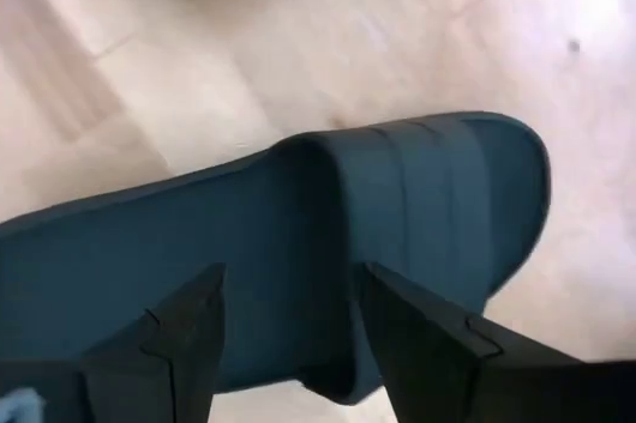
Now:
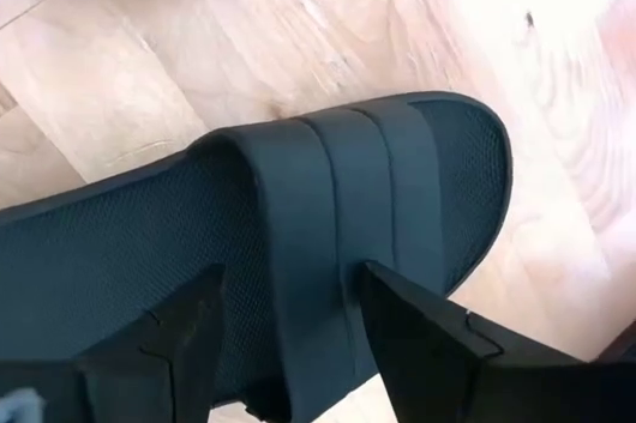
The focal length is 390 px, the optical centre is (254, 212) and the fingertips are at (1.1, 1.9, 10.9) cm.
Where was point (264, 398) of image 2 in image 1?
[328, 373]
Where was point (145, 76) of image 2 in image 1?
[229, 88]
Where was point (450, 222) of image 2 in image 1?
[497, 228]
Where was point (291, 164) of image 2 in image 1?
[363, 164]
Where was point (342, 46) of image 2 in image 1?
[400, 67]
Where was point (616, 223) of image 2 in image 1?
out of view
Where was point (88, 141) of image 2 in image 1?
[178, 141]
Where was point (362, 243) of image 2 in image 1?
[425, 243]
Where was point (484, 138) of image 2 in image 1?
[526, 156]
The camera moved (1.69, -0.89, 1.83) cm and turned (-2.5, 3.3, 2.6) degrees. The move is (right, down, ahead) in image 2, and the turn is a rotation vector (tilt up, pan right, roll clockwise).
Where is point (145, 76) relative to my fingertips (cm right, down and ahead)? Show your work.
In image 1: (229, 88)
Lens distortion: small
Without the rotation = (229, 88) rotated by (2.5, -3.3, -2.6) degrees = (200, 70)
Parallax in x = 200 - 145 = 55 px
Pixels from centre = 200 - 254 = -54 px
Depth = (focal length * move right - pixels from centre * move ahead) / parallax = (390 * 1.69 - (-54) * 1.83) / 55 = (659.1 - (-98.82)) / 55 = 757.92 / 55 = 13.8 cm
Right of the camera = (x - centre x) * depth / focal length = (145 - 254) * 13.8 / 390 = -3.9 cm
Down from the camera = (y - centre y) * depth / focal length = (76 - 212) * 13.8 / 390 = -4.8 cm
Offset = (right, down, depth) - fingertips = (-3.9, -4.8, 13.8) - (1.1, 1.9, 10.9) = (-5.0, -6.7, 2.9) cm
Between the fingers? no
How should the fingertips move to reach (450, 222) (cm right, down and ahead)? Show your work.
In image 1: (497, 228)
Lens distortion: small
Without the rotation = (497, 228) rotated by (2.5, -3.3, -2.6) degrees = (467, 201)
Parallax in y = 201 - 222 = -21 px
Pixels from centre = 201 - 212 = -11 px
Depth = (focal length * move down - pixels from centre * move ahead) / parallax = (390 * (-0.89) - (-11) * 1.83) / (-21) = (-347.1 - (-20.13)) / (-21) = -326.97 / (-21) = 15.6 cm
Right of the camera = (x - centre x) * depth / focal length = (450 - 254) * 15.6 / 390 = 7.8 cm
Down from the camera = (y - centre y) * depth / focal length = (222 - 212) * 15.6 / 390 = 0.4 cm
Offset = (right, down, depth) - fingertips = (7.8, 0.4, 15.6) - (1.1, 1.9, 10.9) = (6.7, -1.5, 4.7) cm
Between the fingers? no
